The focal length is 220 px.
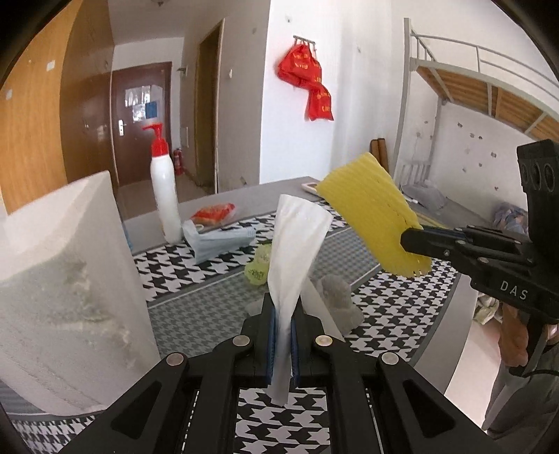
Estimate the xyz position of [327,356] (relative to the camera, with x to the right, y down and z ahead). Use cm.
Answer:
(1.7, 4.2, 7.0)

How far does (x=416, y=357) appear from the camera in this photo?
0.592ft

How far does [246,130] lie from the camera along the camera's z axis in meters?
1.392

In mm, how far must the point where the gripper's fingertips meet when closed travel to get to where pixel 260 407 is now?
108

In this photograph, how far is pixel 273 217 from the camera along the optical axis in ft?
1.410

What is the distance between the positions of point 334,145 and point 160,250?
1755 mm

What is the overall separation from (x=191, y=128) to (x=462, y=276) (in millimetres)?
3057

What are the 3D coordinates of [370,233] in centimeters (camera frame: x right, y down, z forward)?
(7.3, -0.8, 16.4)

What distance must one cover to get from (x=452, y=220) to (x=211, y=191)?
2.551 metres

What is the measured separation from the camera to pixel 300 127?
1.408m

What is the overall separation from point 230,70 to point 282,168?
1.003 meters

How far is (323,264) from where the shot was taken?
1.029 feet

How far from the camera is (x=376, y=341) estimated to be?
0.204 metres

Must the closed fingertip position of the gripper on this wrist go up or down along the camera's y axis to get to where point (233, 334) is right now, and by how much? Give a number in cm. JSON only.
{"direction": "down", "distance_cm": 6.1}

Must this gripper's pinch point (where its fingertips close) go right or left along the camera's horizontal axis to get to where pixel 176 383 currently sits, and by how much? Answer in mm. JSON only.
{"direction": "left", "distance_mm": 33}

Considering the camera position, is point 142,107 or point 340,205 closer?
point 340,205

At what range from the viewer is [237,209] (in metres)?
0.445

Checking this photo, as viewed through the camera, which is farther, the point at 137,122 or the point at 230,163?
the point at 137,122

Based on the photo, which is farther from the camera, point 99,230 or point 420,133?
point 420,133

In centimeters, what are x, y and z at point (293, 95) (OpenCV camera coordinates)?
(8.9, -102.0, 123.1)

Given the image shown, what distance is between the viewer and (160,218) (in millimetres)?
306

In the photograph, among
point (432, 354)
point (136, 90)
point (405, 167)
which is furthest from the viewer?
point (136, 90)

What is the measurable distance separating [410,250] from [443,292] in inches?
8.31

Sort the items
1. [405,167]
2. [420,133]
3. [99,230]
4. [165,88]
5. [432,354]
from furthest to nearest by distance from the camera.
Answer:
[165,88]
[420,133]
[405,167]
[432,354]
[99,230]

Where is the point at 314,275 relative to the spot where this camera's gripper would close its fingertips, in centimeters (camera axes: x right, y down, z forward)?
(4.7, 1.0, 16.1)

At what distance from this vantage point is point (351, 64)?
1.312m

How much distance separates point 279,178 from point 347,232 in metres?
1.236
